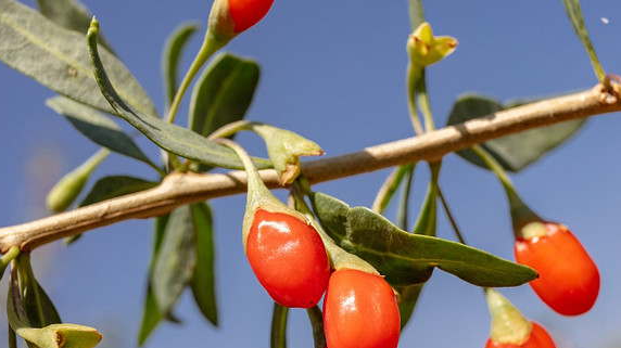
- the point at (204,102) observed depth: 23.4 centimeters
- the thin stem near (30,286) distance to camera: 18.0 centimeters
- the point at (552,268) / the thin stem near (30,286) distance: 8.2 centimeters
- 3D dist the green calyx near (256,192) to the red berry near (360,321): 2.9 centimeters
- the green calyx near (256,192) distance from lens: 16.7 centimeters
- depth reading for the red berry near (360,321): 14.9 centimeters
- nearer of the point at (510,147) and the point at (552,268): the point at (552,268)
